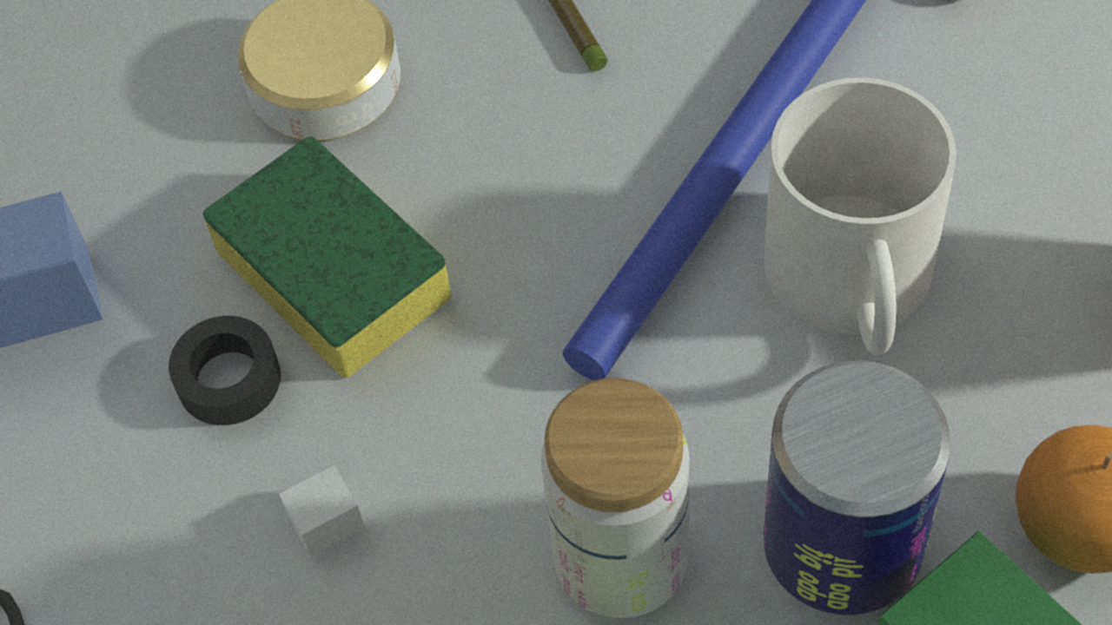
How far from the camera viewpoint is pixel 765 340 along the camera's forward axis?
943mm

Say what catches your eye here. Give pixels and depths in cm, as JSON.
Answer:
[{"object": "block", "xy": [321, 509], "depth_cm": 88.0}]

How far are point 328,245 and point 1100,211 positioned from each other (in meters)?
0.40

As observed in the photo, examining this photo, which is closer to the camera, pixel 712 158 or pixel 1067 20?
pixel 712 158

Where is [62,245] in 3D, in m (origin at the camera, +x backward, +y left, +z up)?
(-0.929, 0.242, 0.033)

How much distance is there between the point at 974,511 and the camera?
0.89 meters

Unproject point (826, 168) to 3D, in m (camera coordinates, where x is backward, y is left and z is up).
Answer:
(-0.961, -0.138, 0.073)

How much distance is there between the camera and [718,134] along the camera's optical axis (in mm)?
987

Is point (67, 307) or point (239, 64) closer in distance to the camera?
point (67, 307)

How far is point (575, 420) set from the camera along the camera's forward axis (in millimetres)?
785

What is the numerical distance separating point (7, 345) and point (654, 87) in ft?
1.21

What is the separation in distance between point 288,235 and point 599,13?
0.23 meters

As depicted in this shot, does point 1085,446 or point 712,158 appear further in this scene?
point 712,158

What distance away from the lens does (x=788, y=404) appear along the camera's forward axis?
0.80 meters

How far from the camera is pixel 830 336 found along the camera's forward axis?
0.94m

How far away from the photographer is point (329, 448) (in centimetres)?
92.4

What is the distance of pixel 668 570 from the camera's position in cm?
83.8

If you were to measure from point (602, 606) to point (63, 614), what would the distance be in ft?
0.83
